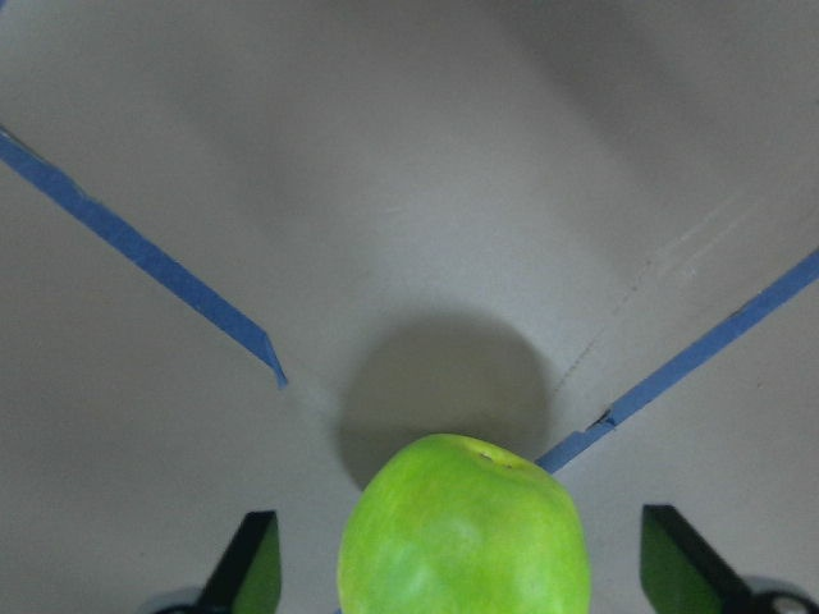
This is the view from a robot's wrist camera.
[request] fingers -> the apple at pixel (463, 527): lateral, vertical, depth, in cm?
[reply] right: 0.3 cm / down: 0.6 cm / forward: 0.8 cm
